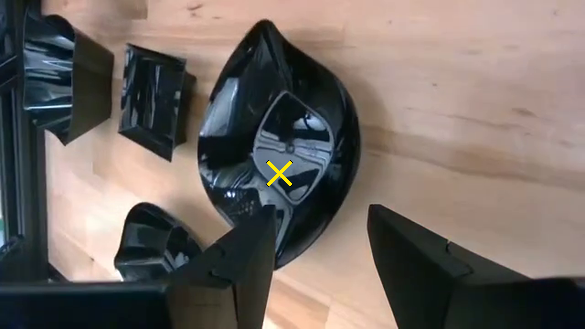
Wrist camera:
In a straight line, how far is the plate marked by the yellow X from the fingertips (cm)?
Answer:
The plate marked by the yellow X is 2.6 cm away.
